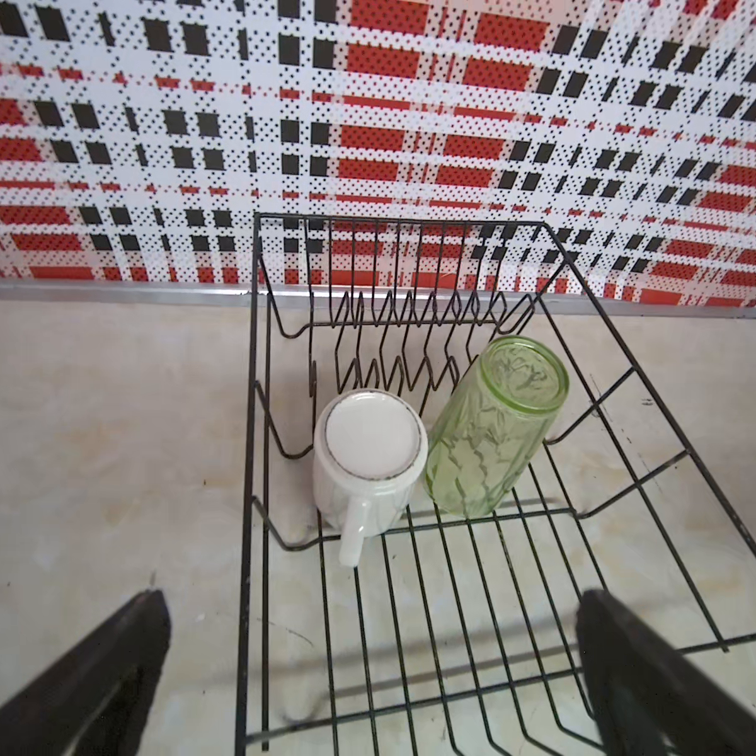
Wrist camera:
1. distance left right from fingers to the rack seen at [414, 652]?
Should be 1.4 inches right.
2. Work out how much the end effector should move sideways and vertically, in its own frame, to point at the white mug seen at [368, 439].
Move 0.1 inches right and 3.4 inches down.
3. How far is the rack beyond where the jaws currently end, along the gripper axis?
5.4 inches more.
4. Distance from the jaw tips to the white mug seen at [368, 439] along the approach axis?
7.4 inches forward.
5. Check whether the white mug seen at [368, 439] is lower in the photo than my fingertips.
Nope.
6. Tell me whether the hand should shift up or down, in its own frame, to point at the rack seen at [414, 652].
You'd move down.
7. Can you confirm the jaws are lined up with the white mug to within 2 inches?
Nope
